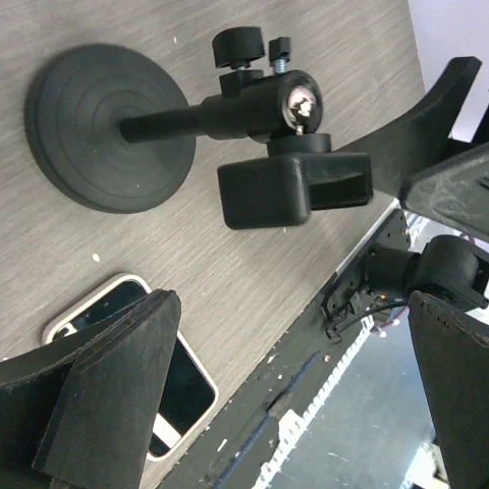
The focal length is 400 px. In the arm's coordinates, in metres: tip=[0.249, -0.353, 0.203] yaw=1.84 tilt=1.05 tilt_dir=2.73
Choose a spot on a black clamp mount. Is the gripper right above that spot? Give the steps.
Black clamp mount: pixel (113, 127)
Spot straight below the gripper: (92, 248)
Gap right in the image: about 0.011 m
Gap up in the image: about 0.080 m
Image right, in the arm's axes = (cos(yaw), sin(yaw)) = (cos(1.84), sin(1.84)) = (-0.266, 0.964)
Image up, in the arm's axes = (-sin(yaw), cos(yaw)) = (-0.964, -0.266)
Move = gap right * image right + gap up * image up = 0.011 * (-0.266, 0.964) + 0.080 * (-0.964, -0.266) = (-0.080, -0.011) m
Target = tip + move = (0.249, -0.353) + (-0.080, -0.011) = (0.169, -0.364) m
Length of the move = sqrt((-0.080)^2 + (-0.011)^2) = 0.081 m
Lined up (within 0.02 m)? 0.081 >= 0.02, so no
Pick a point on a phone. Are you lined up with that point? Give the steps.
Phone: pixel (188, 399)
Spot straight below the gripper: (92, 248)
Gap right in the image: about 0.066 m
Gap up in the image: about -0.136 m
Image right, in the arm's axes = (cos(yaw), sin(yaw)) = (cos(1.84), sin(1.84)) = (-0.266, 0.964)
Image up, in the arm's axes = (-sin(yaw), cos(yaw)) = (-0.964, -0.266)
Move = gap right * image right + gap up * image up = 0.066 * (-0.266, 0.964) + (-0.136) * (-0.964, -0.266) = (0.114, 0.100) m
Target = tip + move = (0.249, -0.353) + (0.114, 0.100) = (0.363, -0.253) m
Length of the move = sqrt(0.114^2 + 0.100^2) = 0.152 m
Lined up (within 0.02 m)? 0.152 >= 0.02, so no
